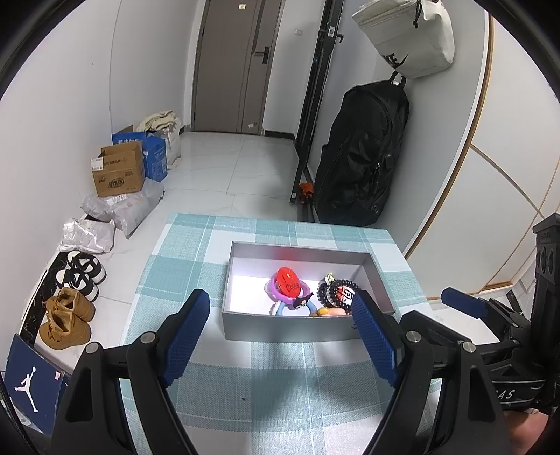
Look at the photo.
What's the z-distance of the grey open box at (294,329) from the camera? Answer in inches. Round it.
I'd say 8 in.
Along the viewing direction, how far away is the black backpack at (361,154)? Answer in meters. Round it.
0.46 m from the camera.
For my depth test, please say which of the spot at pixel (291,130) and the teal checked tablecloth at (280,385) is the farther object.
Looks like the spot at pixel (291,130).
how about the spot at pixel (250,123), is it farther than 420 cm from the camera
no
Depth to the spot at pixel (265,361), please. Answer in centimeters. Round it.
20 cm or so.
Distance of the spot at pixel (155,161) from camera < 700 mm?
no
